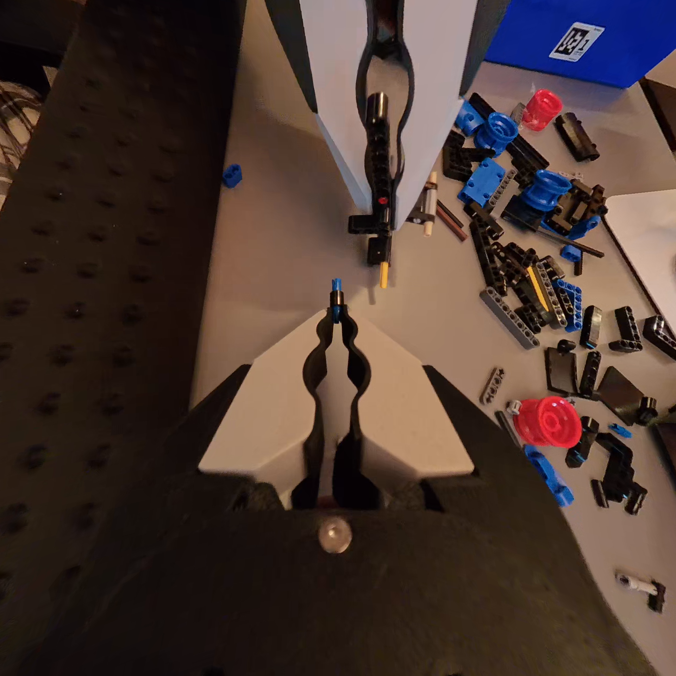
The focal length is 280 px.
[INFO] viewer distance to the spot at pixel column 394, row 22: 0.13 meters
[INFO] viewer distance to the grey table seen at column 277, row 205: 0.20 meters
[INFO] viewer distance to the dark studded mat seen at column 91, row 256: 0.14 meters
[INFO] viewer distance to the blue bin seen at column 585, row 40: 0.30 meters
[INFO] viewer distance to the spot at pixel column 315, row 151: 0.22 meters
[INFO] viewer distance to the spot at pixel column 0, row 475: 0.11 meters
